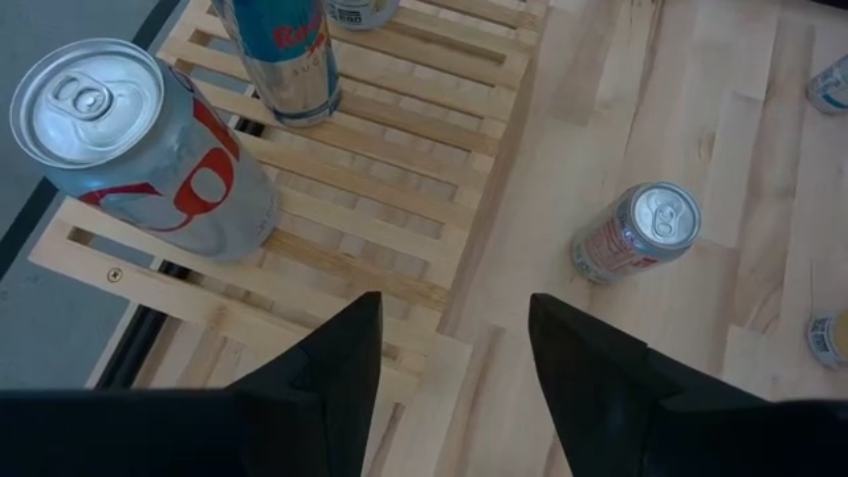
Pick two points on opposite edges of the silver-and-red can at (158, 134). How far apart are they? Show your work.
Actual size ≈ 6.1 cm
Endpoints: (112, 215), (189, 81)
Size in pixels = √((189 − 112)² + (215 − 81)²) = 155 px
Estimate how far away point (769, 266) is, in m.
0.442
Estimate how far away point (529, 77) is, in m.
0.500
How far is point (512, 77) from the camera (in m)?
0.302
